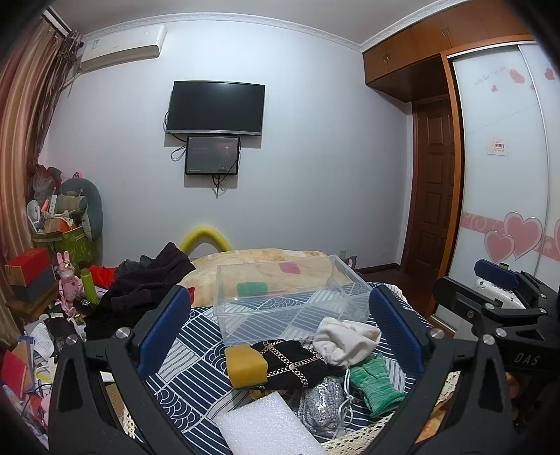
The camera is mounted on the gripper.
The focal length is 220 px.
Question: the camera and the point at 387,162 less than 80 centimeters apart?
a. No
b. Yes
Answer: a

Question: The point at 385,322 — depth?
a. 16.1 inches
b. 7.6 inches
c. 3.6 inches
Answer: c

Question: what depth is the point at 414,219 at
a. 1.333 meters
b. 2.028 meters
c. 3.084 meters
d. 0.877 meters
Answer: b

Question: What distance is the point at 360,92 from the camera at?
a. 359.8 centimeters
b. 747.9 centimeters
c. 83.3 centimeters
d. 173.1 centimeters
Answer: d

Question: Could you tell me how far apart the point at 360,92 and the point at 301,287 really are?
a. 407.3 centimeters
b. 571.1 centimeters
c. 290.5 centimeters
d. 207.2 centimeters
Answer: d

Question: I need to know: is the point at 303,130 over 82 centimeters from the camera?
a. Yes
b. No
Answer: a

